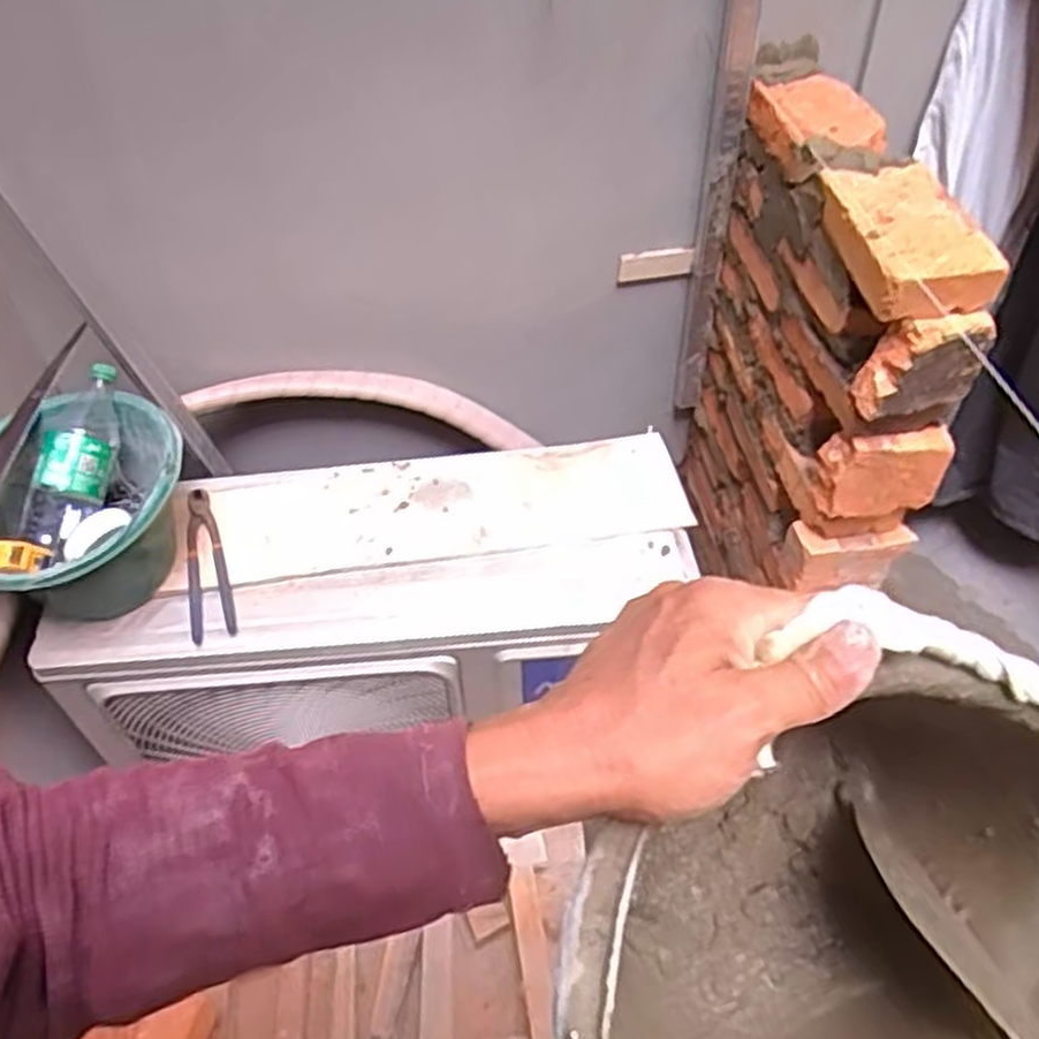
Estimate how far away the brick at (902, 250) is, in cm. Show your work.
Edges: (831, 242), (994, 242)
Physical size ≈ 15.2 cm
Size in pixels = 994 - 831 = 163 px
Focal length ≈ 850 px
Depth = focal length × physical size / size in pixels = 850 × 15.2 / 163 = 79.3 cm
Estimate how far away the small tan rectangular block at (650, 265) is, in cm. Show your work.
Edges: (616, 271), (693, 261)
Physical size ≈ 11.3 cm
Size in pixels = √((693 - 616)² + (271 - 261)²) = 78 px
Depth = focal length × physical size / size in pixels = 850 × 11.3 / 78 = 123.1 cm
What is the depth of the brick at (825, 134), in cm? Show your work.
Edges: (747, 124), (885, 124)
Physical size ≈ 15.3 cm
Size in pixels = 885 - 747 = 138 px
Depth = focal length × physical size / size in pixels = 850 × 15.3 / 138 = 94.2 cm
